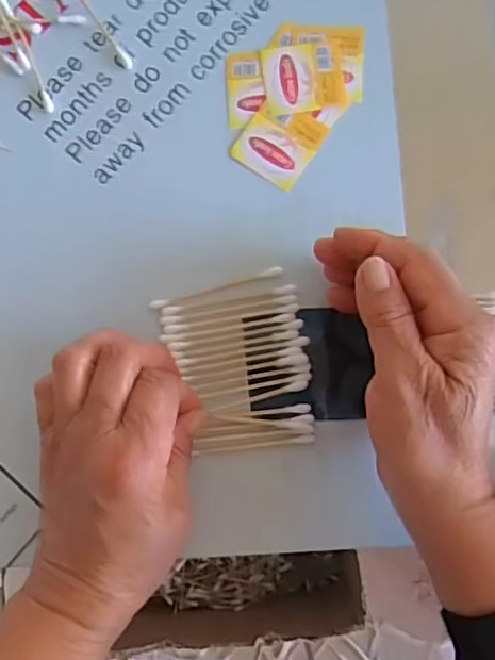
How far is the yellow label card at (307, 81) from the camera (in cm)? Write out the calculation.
Edges: (262, 81), (343, 81)
Actual span: about 4.5 cm
Span in pixels = 343 - 262 = 81 px
Focal length: about 630 px
Distance = focal length * actual span / span in pixels = 630 * 4.5 / 81 = 35.0 cm
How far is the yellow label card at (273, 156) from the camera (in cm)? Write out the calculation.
Edges: (310, 114), (266, 180)
Actual span: about 4.4 cm
Span in pixels = sqrt((310 - 266)^2 + (180 - 114)^2) = 79 px
Distance = focal length * actual span / span in pixels = 630 * 4.4 / 79 = 35.1 cm
